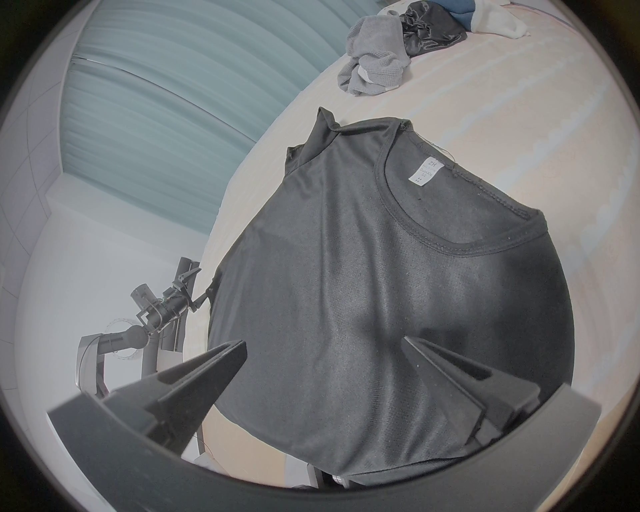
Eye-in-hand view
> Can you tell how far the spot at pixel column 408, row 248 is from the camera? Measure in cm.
About 13.1 cm from the camera.
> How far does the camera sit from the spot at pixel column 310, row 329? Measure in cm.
Depth: 17.7 cm.
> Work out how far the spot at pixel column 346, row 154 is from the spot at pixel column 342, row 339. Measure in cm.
~24.2 cm
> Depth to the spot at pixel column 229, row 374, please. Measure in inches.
Approximately 2.8 in.
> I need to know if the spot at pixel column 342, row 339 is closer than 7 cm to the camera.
no
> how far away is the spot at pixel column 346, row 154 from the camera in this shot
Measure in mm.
I'd estimate 231 mm.
